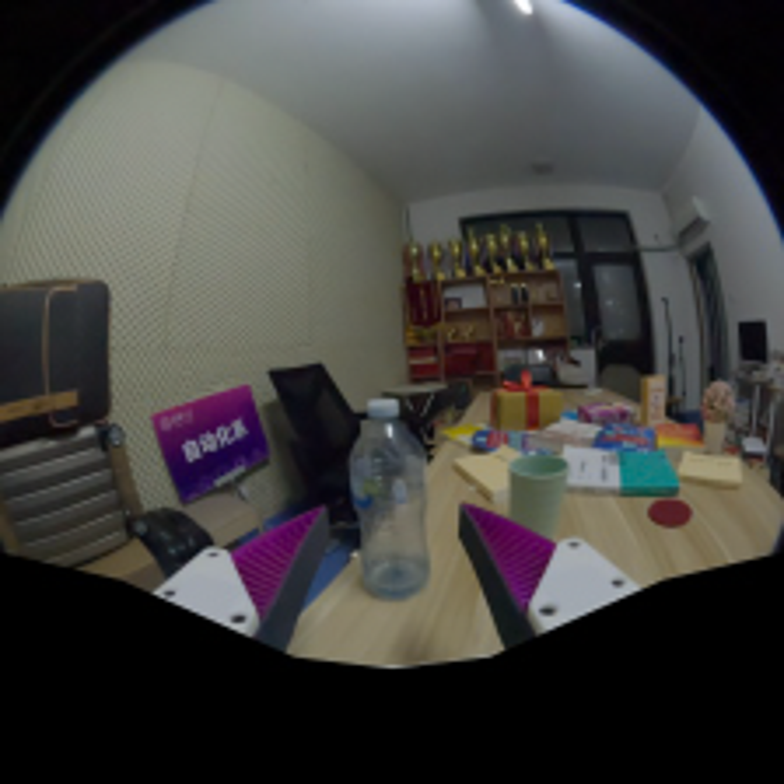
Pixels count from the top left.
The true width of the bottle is 6.6 centimetres.
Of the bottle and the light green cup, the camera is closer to the bottle.
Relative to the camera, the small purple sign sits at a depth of 119.9 centimetres.
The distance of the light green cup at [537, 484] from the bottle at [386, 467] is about 18.6 centimetres.
